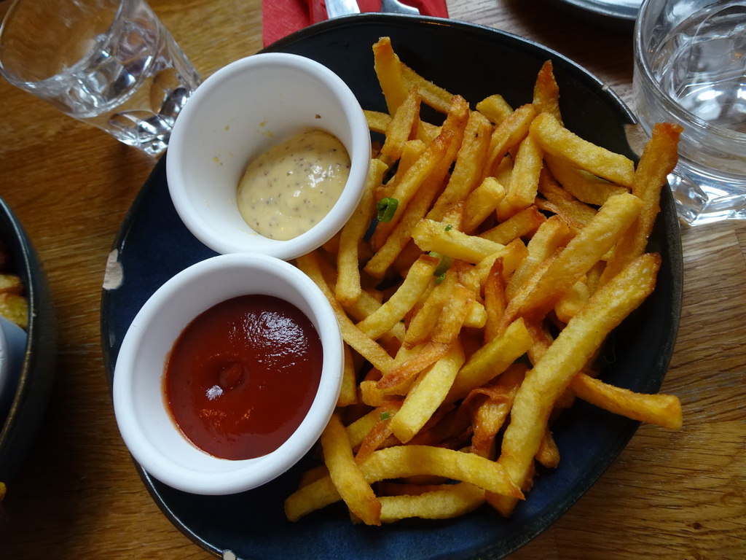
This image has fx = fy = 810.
<question>Would the white ceramic ramekin at x=156, y=349 make it through a 0.05 meters-wide passage?</question>
<answer>Nope</answer>
<question>what length is the creamy mustard sauce</question>
<answer>0.042 meters</answer>
<question>Looking at the ketchup, how wide is it?</question>
<answer>0.053 meters</answer>
<question>Is the width of the pile of french fries above 0.35 meters?</question>
<answer>Nope</answer>
<question>Please report the distance between the lens and the creamy mustard sauce.</question>
<answer>0.275 meters</answer>
<question>Please report the distance between the lens and the white ceramic ramekin at x=156, y=349.</question>
<answer>0.257 meters</answer>
